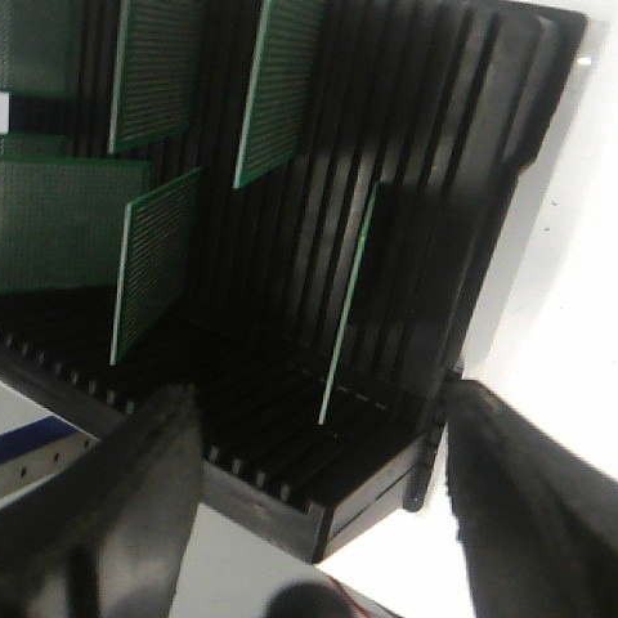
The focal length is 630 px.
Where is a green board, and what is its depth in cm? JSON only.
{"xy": [43, 218], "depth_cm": 27.1}
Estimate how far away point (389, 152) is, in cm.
23.4
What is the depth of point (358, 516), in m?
0.214
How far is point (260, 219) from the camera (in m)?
0.268
